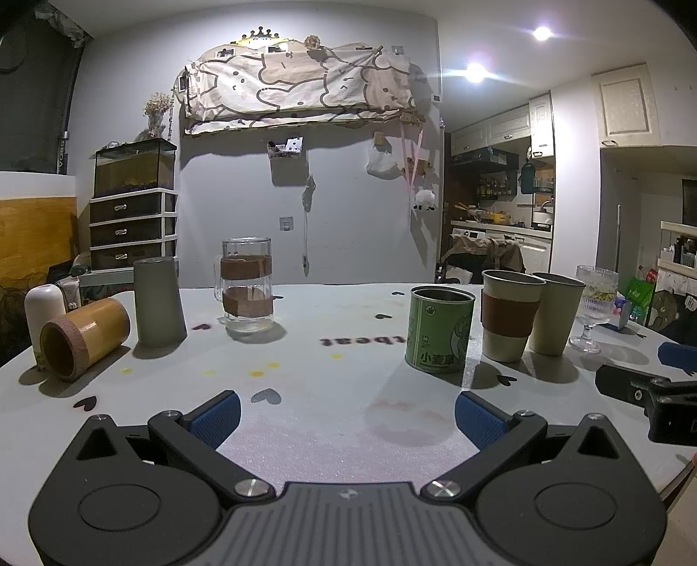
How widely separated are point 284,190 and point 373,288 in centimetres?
73.7

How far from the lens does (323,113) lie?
1.108 m

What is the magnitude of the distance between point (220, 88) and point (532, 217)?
2.210 m

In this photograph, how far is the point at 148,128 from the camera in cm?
101.4

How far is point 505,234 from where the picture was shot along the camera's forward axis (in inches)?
95.66

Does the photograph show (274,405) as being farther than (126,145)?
No

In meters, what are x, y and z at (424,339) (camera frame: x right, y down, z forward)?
(0.082, 0.024, 0.341)

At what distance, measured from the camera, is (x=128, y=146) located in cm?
89.5

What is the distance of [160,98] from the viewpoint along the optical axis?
0.908m

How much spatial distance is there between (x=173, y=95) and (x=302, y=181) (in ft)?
2.361

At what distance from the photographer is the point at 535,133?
1.824 m

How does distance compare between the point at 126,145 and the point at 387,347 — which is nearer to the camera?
the point at 387,347

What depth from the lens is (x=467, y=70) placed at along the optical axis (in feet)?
5.115

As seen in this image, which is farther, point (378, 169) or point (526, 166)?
point (526, 166)

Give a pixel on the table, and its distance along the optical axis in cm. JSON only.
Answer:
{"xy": [348, 435], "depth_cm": 24.1}

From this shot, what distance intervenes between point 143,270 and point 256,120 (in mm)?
1011

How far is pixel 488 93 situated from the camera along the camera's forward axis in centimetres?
187.3

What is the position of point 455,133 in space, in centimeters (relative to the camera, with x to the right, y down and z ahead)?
(120.2, -205.9, 307.0)
